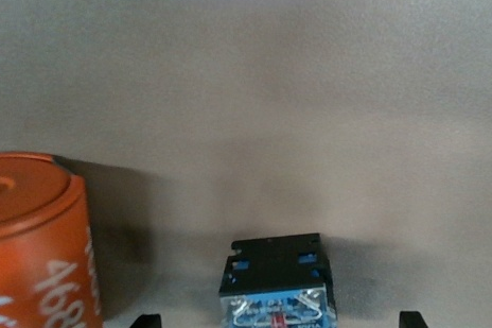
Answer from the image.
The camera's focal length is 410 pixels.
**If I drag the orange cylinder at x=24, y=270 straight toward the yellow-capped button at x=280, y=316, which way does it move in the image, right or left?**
Right

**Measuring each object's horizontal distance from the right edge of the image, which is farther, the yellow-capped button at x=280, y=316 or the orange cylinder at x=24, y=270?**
The orange cylinder

